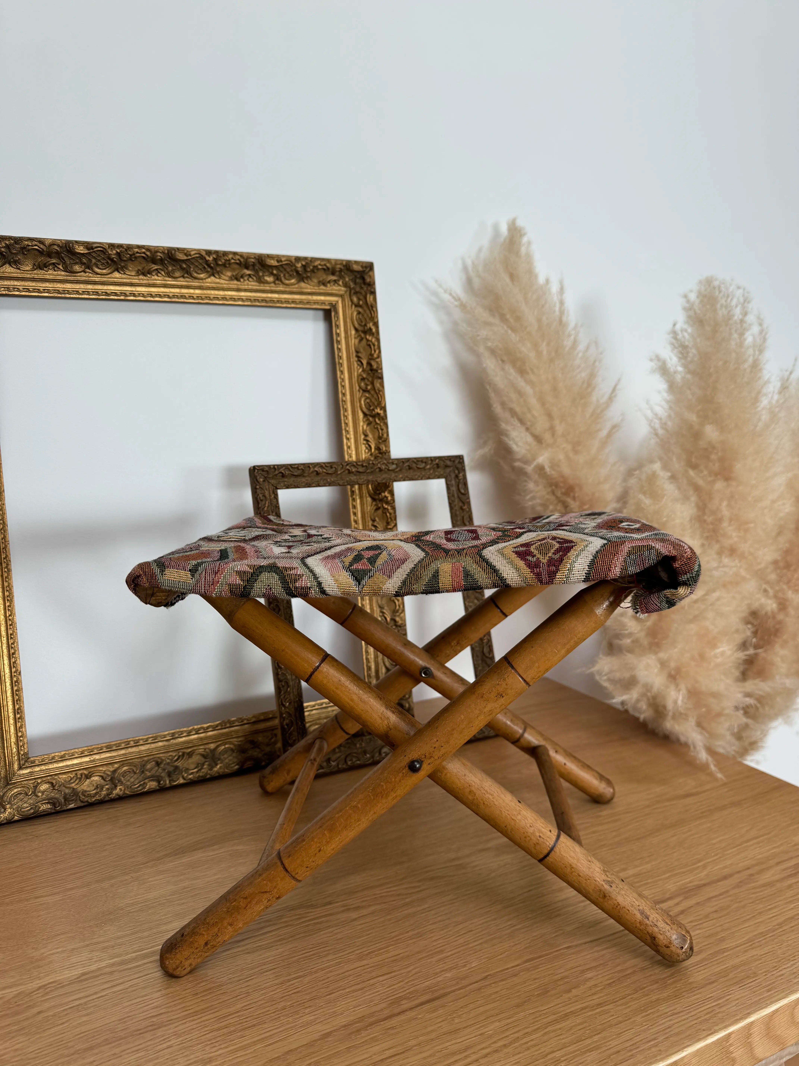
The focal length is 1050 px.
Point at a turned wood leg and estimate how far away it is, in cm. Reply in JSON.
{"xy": [412, 770], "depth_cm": 66.7}
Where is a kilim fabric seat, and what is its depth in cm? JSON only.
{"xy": [472, 707], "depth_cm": 66.9}
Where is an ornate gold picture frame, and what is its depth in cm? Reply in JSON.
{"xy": [377, 604], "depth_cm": 102.9}
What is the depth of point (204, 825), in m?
0.876
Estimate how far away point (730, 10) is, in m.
1.334
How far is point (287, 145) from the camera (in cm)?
105.1
